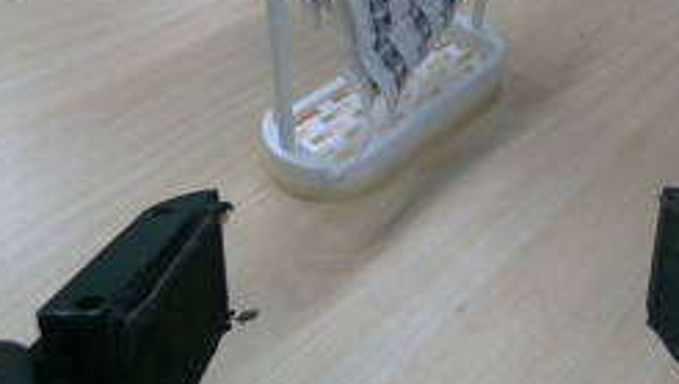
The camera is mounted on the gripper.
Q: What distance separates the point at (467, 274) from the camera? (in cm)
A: 27.3
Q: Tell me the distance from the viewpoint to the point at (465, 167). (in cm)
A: 32.0
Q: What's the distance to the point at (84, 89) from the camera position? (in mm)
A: 371
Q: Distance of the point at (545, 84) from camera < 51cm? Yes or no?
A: yes
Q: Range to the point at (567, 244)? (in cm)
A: 28.3
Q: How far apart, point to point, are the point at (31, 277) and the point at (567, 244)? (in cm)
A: 24.8
